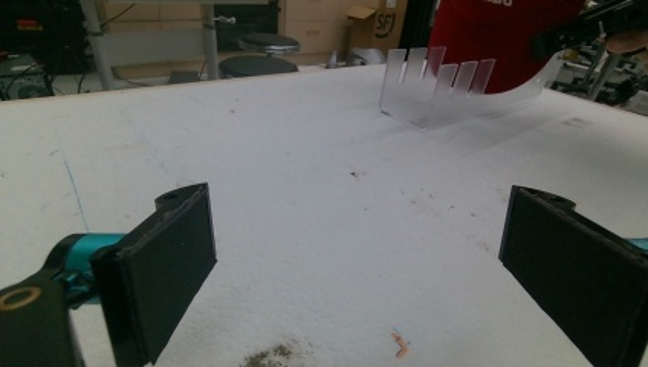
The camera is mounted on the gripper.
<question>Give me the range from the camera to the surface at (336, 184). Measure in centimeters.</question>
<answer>24.3 centimeters</answer>
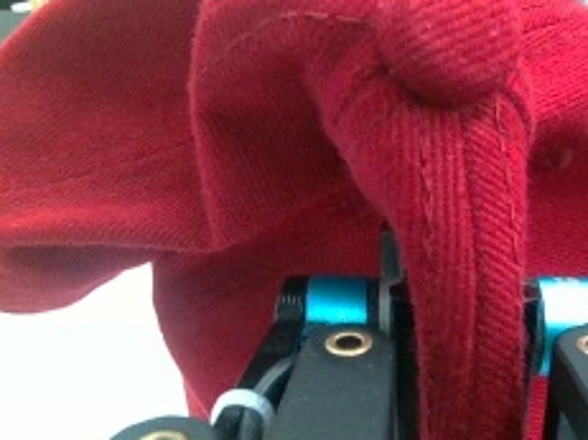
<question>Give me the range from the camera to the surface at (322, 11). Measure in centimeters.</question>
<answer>8.0 centimeters</answer>
